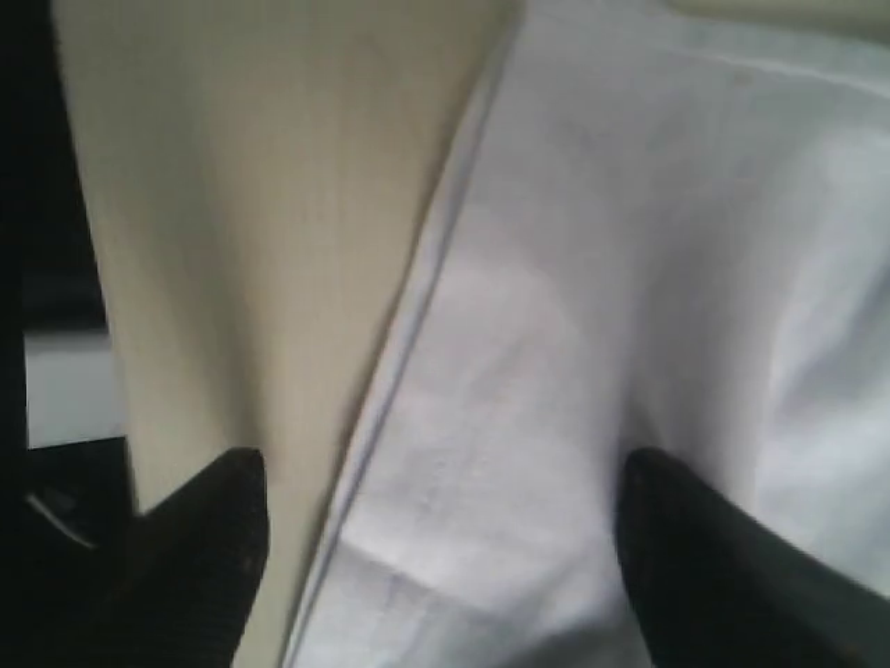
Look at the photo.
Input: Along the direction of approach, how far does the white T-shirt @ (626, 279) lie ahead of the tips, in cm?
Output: 1.9
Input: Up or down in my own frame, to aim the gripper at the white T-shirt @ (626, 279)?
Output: up
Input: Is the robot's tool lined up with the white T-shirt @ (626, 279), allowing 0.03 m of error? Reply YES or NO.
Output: NO
